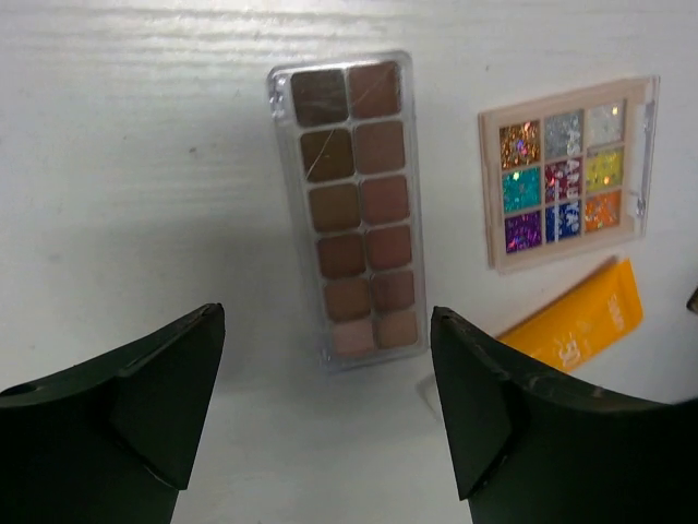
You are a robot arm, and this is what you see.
The brown palette at (345, 114): how wide? 47 millimetres.
Need depth of the brown palette at (345, 114) from the camera. 161 millimetres.
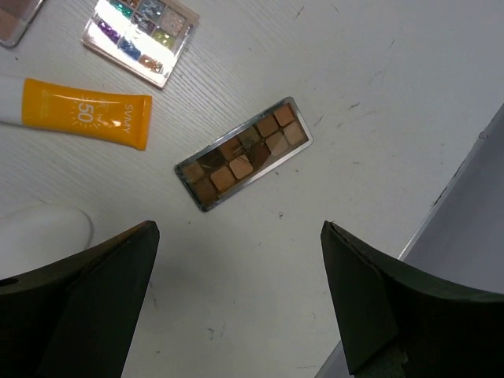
Need depth of the brown palette at (260, 145) from the camera. 296 millimetres.
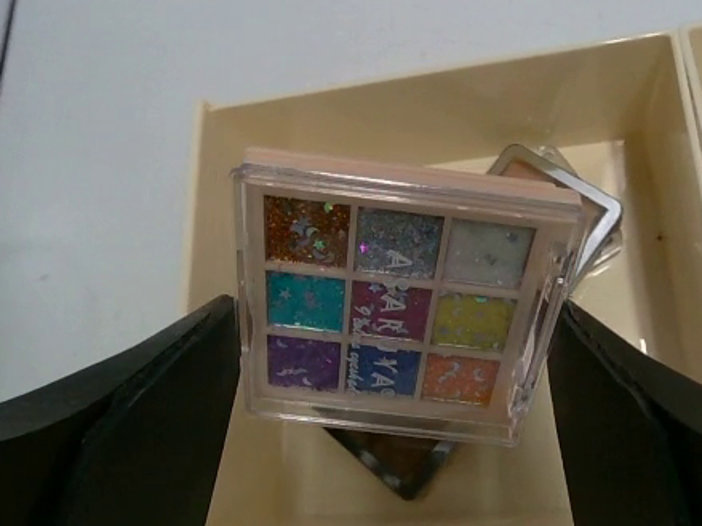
Need depth of the square multicolour palette at (402, 290) from the camera. 134 millimetres.
